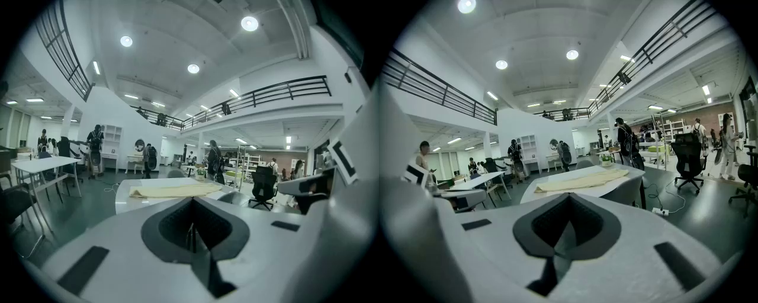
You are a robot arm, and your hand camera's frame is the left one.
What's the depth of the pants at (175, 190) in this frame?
Around 31.1 inches.

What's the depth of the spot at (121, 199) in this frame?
Around 18.8 inches.

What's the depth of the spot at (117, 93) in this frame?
Around 210.5 inches.

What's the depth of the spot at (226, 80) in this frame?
Around 130.6 inches.

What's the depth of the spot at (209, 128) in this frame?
Around 156.2 inches.

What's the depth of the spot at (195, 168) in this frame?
Around 95.6 inches.

